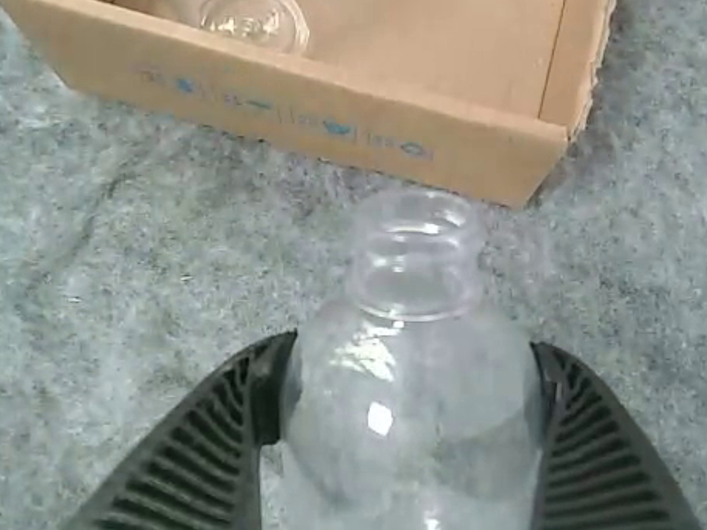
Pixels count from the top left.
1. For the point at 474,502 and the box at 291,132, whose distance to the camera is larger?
I think the box at 291,132.
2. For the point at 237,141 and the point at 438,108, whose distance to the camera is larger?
I think the point at 237,141.
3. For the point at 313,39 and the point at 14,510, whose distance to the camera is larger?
I think the point at 313,39.
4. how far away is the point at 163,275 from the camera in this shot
Somewhere near 21.8 cm.
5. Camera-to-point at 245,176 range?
The point at 245,176 sits about 22.4 cm away.
